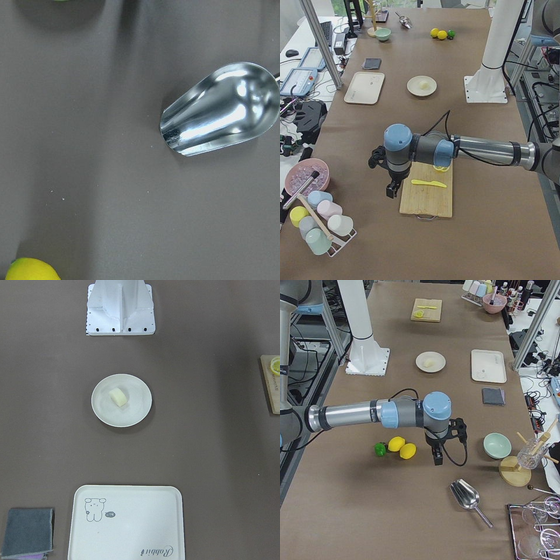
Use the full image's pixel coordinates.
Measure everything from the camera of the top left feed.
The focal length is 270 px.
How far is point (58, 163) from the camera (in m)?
0.378
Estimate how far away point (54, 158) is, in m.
0.378
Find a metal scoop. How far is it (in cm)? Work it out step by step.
Location: (221, 108)
Opposite edges: (218, 69), (239, 142)
Apparent size = √((239 − 218)² + (142 − 69)²) = 76 px
True size ≈ 9.7 cm
Distance = focal length × true size ÷ apparent size = 270 × 9.7 ÷ 76 = 34.5 cm
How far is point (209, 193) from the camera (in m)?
0.369
